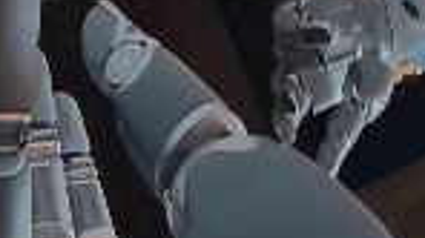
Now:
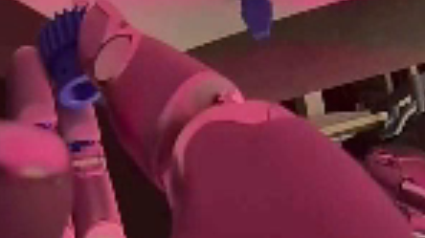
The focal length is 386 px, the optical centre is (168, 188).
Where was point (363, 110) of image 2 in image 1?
out of view
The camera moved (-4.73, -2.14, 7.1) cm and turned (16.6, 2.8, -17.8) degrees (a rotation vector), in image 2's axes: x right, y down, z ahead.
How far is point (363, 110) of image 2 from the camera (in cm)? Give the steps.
Match in image 1: out of view, so can't triangulate
Depth by eye ≈ 153.1 cm
